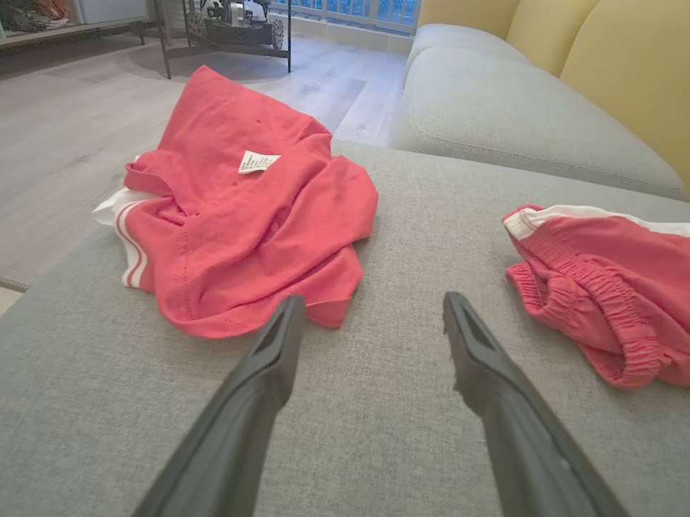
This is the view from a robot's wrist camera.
Question: How far from point (639, 108) is point (528, 272)?
(A) 960 mm (B) 456 mm (C) 662 mm
Answer: A

Question: Which of these is closer to the viewer: point (528, 272) or point (293, 329)?
(A) point (528, 272) (B) point (293, 329)
Answer: B

Question: Along the viewing direction, how far away is point (639, 108)?
(A) 2964 mm (B) 837 mm (C) 1575 mm
Answer: B

Question: which one closer to camera, point (31, 432) or point (261, 158)?
(A) point (31, 432) (B) point (261, 158)
Answer: A

Question: Along the viewing direction, how far away is point (180, 427)?
(A) 168 mm (B) 312 mm
Answer: A

